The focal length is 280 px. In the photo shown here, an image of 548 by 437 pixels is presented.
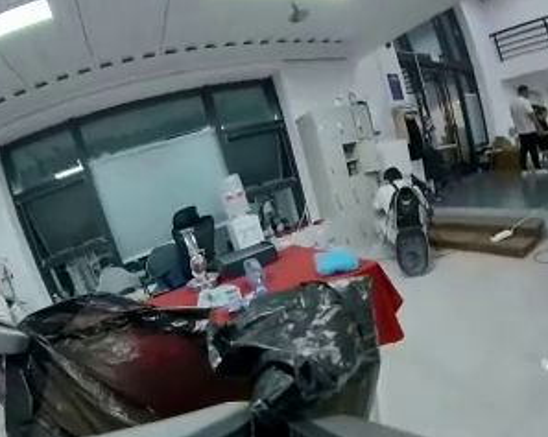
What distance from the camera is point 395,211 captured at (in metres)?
2.65

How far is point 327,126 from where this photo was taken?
3458 millimetres

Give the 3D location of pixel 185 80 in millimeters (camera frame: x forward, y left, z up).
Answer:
(3252, 1050, 1710)

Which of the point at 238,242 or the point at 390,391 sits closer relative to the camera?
the point at 390,391

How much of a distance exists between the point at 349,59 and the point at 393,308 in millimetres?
4418

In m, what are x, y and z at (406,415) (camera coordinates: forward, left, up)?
(1.011, -0.625, -0.876)

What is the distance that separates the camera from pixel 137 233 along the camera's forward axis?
3256mm

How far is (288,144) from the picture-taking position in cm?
399.7

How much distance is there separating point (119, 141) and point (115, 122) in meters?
0.24

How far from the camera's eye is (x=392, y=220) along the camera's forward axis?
2.73 m

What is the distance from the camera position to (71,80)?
2597 mm

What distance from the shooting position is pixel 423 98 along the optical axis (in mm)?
5072

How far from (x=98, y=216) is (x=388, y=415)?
3.48 metres

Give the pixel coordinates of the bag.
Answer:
(205,349)

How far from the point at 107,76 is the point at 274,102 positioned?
2.18 meters

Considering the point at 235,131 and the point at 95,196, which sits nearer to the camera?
the point at 95,196

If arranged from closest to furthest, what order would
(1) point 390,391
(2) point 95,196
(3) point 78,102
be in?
(1) point 390,391, (3) point 78,102, (2) point 95,196

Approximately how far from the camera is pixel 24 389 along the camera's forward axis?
0.20 meters
